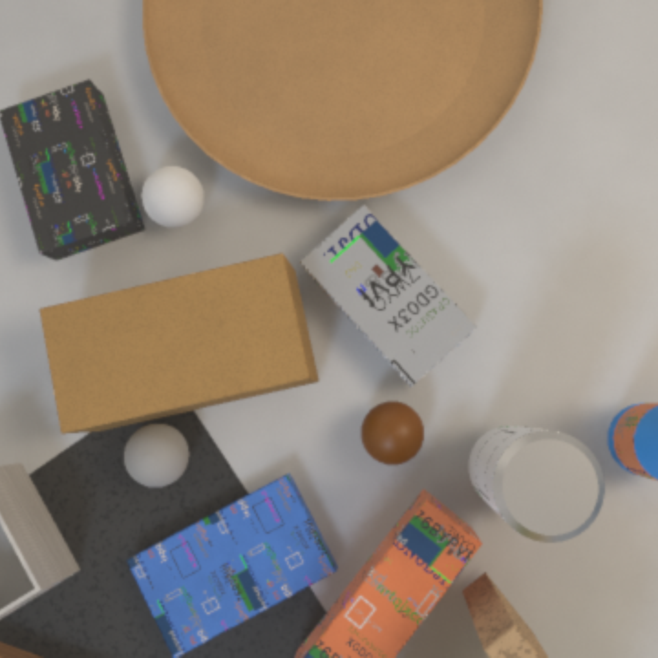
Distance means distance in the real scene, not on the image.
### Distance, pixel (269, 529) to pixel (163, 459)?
3 inches

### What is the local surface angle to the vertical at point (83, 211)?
90 degrees

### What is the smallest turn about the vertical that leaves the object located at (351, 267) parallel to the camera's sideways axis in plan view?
48 degrees

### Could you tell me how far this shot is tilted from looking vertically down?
8 degrees

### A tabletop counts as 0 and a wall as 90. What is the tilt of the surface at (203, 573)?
0 degrees

